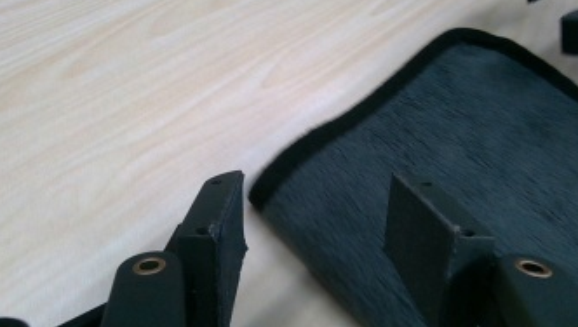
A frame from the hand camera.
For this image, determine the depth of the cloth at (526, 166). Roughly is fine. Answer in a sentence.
The cloth at (526, 166) lies at roughly 185 mm from the camera.
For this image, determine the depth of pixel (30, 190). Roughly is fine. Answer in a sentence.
Pixel (30, 190) lies at roughly 154 mm from the camera.
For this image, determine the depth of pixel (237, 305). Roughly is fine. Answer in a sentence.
Pixel (237, 305) lies at roughly 138 mm from the camera.
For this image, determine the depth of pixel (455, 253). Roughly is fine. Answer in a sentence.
Pixel (455, 253) lies at roughly 72 mm from the camera.
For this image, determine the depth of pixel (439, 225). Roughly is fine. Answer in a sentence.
Pixel (439, 225) lies at roughly 77 mm from the camera.
